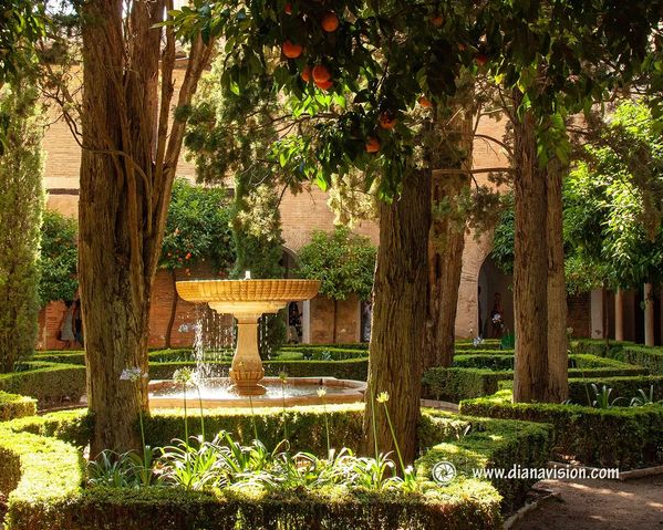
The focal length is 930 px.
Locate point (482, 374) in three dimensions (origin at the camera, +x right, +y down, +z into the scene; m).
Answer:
(1.88, 1.37, 11.57)

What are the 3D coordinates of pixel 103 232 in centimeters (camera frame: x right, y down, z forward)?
(-156, -22, 634)

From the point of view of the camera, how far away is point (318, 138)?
13.5 feet

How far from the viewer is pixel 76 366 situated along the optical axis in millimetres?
12731

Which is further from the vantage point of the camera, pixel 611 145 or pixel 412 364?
pixel 611 145

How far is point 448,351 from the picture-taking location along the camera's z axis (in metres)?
13.2

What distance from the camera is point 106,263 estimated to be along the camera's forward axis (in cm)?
634

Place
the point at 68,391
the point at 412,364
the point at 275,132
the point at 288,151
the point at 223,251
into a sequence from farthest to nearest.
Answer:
the point at 223,251
the point at 68,391
the point at 275,132
the point at 412,364
the point at 288,151

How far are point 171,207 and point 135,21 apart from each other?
13.5m

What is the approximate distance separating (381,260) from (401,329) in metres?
0.46

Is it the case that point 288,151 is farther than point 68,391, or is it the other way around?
point 68,391

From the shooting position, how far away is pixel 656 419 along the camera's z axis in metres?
7.56

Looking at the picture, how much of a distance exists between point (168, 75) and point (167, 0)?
1.98 feet

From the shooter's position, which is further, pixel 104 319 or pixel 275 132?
pixel 275 132

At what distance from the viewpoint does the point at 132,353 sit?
638cm

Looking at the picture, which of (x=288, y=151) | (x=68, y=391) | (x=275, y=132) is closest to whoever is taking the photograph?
(x=288, y=151)

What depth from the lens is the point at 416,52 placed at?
3.50 m

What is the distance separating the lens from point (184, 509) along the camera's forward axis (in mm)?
3970

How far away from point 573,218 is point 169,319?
10166mm

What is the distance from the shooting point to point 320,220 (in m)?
21.5

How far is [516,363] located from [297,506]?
473cm

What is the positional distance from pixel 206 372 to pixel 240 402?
5828 millimetres

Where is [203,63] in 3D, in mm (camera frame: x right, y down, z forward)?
(-973, -1526, 7016)
